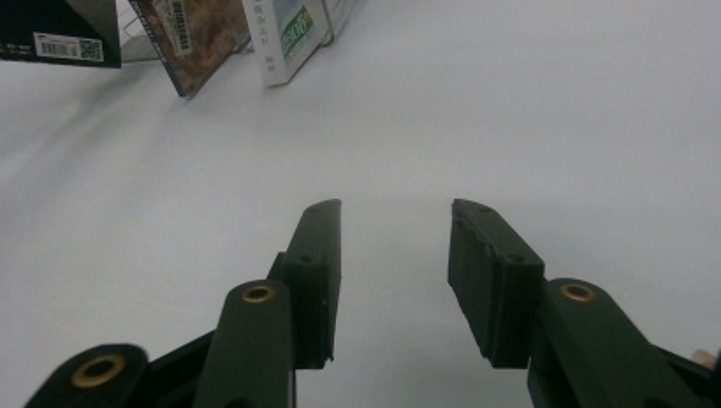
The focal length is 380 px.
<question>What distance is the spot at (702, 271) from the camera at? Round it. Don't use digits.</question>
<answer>Twelve centimetres.</answer>
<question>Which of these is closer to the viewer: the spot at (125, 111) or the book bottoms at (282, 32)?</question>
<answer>The book bottoms at (282, 32).</answer>
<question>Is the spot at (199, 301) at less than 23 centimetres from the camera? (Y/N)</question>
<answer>Y.</answer>
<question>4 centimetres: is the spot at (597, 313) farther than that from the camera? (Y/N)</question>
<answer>Y.</answer>
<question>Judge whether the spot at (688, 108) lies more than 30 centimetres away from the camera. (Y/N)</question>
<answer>N.</answer>
